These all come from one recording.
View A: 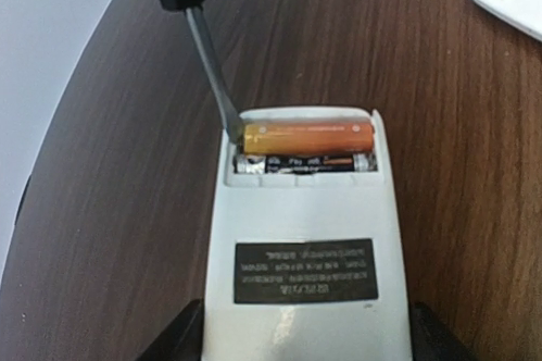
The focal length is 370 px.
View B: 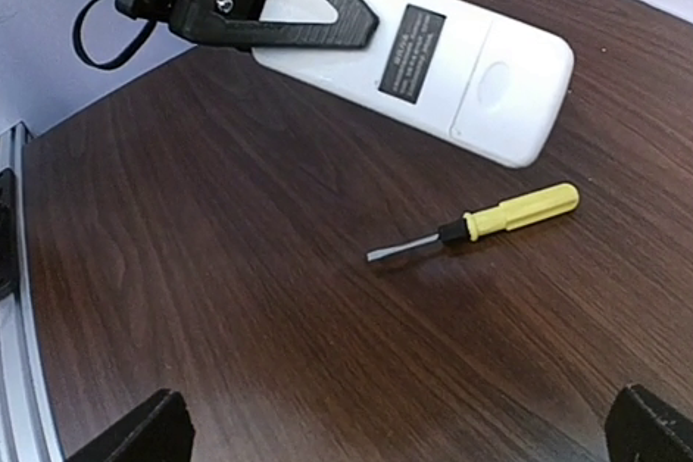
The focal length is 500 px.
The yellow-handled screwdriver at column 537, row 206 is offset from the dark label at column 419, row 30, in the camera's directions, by 0.085 metres to the right, 0.081 metres down and 0.130 metres forward.
